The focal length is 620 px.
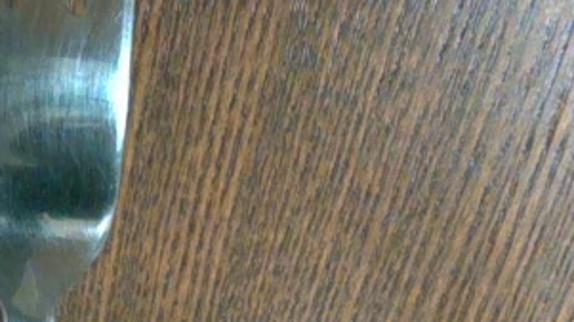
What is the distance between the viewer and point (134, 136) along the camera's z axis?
83 mm

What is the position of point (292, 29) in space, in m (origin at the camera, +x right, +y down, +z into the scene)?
(0.000, -0.016, 0.081)

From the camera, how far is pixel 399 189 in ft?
0.283

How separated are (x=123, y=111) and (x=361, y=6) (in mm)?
33

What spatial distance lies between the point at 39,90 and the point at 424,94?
50 mm

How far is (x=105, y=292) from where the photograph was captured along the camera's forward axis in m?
0.089

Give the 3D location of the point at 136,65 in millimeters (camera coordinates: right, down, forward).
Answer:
(-20, -12, 81)

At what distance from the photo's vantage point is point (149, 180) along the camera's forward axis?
0.085 metres

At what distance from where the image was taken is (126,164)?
8.4cm

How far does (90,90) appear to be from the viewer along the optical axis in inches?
3.12

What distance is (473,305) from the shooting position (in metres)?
0.091

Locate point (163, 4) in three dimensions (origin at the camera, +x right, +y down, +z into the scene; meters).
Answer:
(-0.016, -0.020, 0.079)

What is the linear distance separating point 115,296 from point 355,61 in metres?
0.047

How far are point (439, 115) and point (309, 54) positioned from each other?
0.061 feet

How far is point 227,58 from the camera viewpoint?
0.082 m

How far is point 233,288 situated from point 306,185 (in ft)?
0.061

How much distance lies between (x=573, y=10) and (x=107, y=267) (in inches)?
2.73

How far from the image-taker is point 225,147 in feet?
0.277
